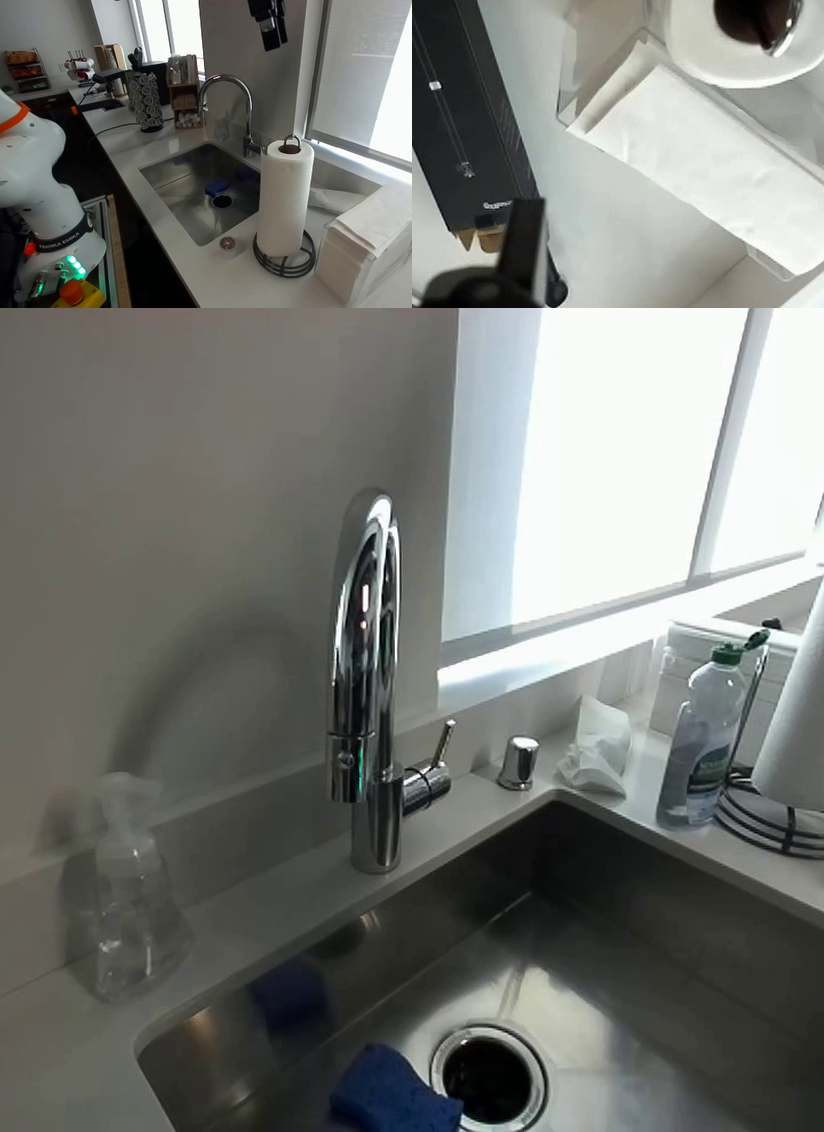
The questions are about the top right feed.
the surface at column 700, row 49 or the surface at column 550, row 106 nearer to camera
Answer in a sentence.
Out of the surface at column 700, row 49 and the surface at column 550, row 106, closest to the camera is the surface at column 700, row 49.
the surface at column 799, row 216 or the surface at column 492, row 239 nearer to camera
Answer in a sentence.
Out of the surface at column 799, row 216 and the surface at column 492, row 239, closest to the camera is the surface at column 799, row 216.
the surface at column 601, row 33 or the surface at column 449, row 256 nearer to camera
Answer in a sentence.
Out of the surface at column 601, row 33 and the surface at column 449, row 256, closest to the camera is the surface at column 601, row 33.
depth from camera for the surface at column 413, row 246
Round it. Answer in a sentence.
The surface at column 413, row 246 lies at roughly 85 cm from the camera.
